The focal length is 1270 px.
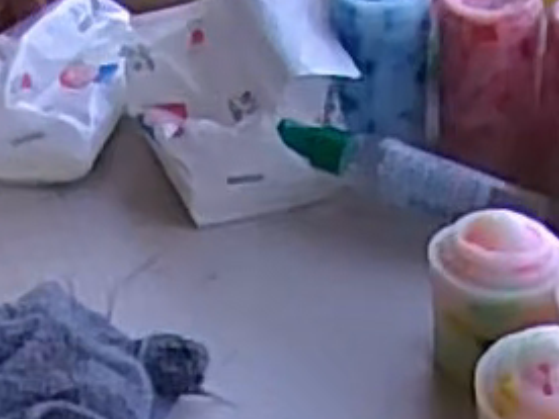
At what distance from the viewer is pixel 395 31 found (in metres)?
0.627

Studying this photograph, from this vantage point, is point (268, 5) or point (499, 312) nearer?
point (499, 312)

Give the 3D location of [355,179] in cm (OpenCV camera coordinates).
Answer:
(3.7, -1.5, 62.5)

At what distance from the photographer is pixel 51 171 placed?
2.139 feet

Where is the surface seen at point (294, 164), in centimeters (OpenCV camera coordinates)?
(0.7, -2.2, 62.0)

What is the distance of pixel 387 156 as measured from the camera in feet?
1.996

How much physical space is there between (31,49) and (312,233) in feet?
0.575

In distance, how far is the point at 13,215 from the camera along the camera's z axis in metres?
0.645

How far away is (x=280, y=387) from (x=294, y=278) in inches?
3.09

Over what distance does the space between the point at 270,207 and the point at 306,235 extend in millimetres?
23

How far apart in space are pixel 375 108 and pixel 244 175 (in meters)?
0.080

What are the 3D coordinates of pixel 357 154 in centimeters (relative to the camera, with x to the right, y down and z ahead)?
(3.8, -2.7, 62.3)

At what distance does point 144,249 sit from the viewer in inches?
24.37

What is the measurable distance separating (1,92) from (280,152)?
14.2 centimetres

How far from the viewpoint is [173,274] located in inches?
23.73

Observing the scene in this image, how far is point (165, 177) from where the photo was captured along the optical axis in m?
0.659

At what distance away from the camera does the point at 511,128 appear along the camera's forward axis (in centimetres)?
64.1

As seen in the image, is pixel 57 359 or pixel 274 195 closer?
pixel 57 359

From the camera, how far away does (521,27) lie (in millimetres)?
612

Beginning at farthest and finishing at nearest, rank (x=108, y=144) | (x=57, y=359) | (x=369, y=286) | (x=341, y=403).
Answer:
(x=108, y=144)
(x=369, y=286)
(x=341, y=403)
(x=57, y=359)

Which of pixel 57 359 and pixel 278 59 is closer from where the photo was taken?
pixel 57 359

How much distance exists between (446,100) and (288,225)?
105 mm

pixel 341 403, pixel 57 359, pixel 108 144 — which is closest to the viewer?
pixel 57 359
